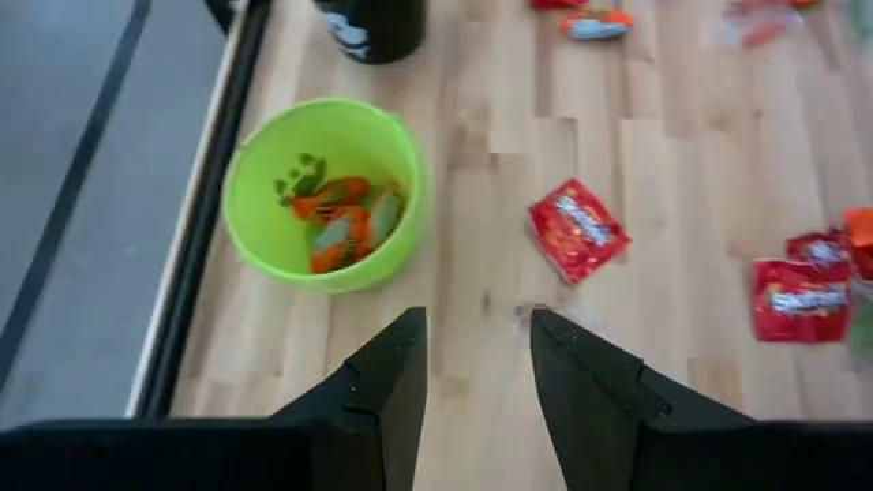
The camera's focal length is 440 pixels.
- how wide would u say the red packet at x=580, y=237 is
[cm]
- ~7.3 centimeters
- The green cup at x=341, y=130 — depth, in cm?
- ~37.2 centimeters
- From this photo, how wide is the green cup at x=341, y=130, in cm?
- ~15.2 centimeters
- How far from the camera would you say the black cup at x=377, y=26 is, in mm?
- ~434 millimeters
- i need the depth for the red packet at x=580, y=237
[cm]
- ~40.7 centimeters
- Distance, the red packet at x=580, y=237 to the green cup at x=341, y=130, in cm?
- ~23.3 centimeters
